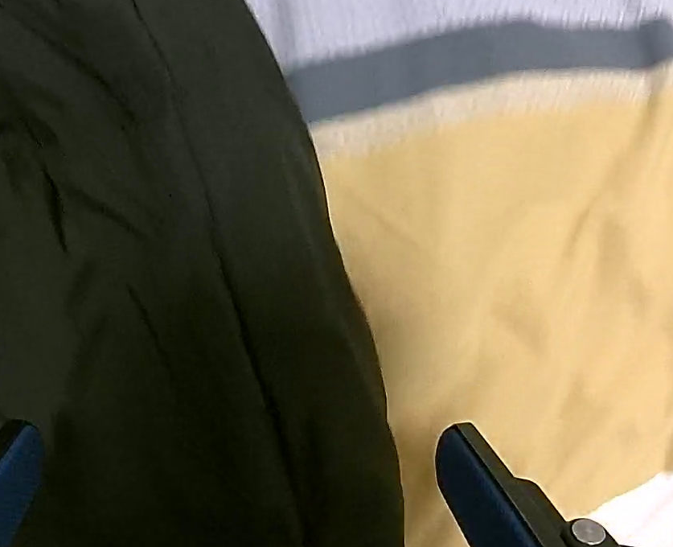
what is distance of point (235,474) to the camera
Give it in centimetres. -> Roughly 13.8 centimetres.
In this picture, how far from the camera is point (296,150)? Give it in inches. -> Maybe 5.6 inches.
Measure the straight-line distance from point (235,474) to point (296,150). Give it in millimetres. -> ~99 millimetres
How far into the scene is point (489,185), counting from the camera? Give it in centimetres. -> Depth: 15.7 centimetres.
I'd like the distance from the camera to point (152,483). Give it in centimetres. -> I'd estimate 13.7 centimetres.
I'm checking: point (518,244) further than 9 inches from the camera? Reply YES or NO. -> NO
